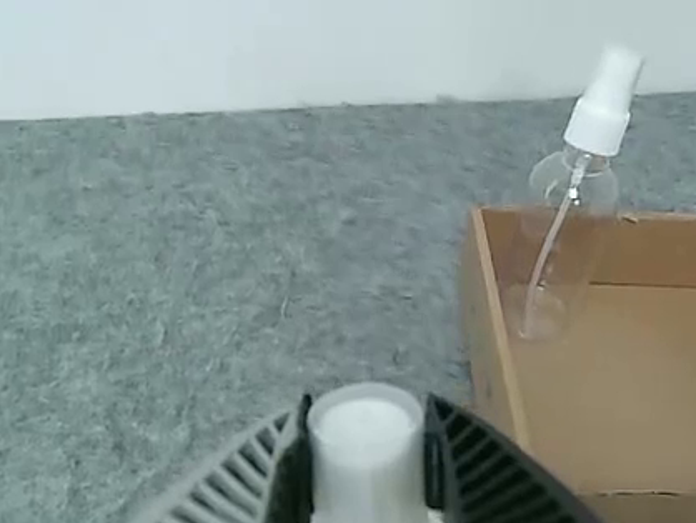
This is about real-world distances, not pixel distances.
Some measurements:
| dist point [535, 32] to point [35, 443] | 0.465 m |
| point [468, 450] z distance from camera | 0.113 m |
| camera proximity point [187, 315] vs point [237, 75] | Point [187, 315] |
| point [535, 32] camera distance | 0.600 m |
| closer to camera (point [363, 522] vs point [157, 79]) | Point [363, 522] |
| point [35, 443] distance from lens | 0.355 m |
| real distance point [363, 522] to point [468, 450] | 0.028 m |
